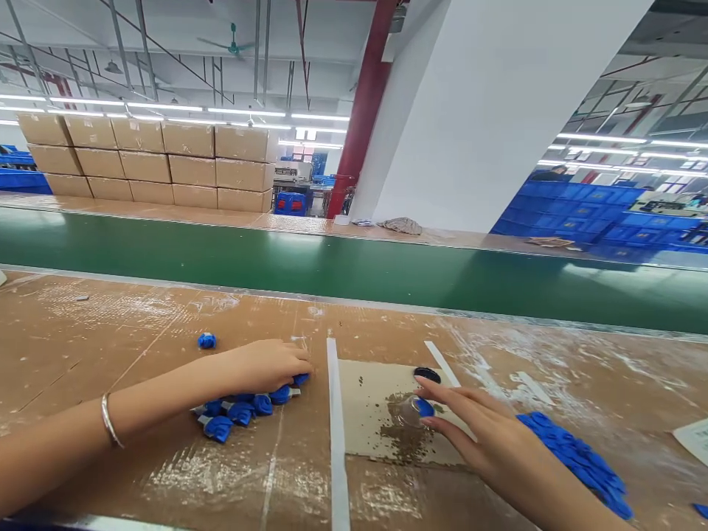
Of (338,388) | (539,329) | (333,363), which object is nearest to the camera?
(338,388)

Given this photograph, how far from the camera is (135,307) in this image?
1.182 ft

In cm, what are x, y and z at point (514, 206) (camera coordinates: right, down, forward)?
(110.1, -55.7, 211.7)

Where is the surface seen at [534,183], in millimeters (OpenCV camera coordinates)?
(1222, -769, 2132)

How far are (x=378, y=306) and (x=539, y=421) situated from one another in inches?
11.76

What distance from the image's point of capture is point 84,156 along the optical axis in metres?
1.123

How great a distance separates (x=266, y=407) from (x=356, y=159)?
2.069m

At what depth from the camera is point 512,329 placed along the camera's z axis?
596 mm

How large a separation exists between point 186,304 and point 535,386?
2.014 feet

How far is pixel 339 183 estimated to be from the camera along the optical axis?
195.7cm

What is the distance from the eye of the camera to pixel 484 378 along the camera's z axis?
42.9cm

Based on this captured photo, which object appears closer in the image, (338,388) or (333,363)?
(338,388)

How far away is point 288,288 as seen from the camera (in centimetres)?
185.8

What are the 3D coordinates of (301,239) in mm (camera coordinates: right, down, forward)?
(-430, -281, 1884)

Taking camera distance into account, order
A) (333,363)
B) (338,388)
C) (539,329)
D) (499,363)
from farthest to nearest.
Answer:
(539,329), (499,363), (333,363), (338,388)

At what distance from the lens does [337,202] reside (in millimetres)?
2052

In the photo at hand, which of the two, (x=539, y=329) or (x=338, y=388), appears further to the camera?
(x=539, y=329)

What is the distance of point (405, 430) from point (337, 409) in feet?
0.266

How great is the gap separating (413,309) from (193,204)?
1.595 metres

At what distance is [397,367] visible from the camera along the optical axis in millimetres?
389

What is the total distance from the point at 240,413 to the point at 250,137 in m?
1.600

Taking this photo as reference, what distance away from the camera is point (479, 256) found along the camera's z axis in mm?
1846
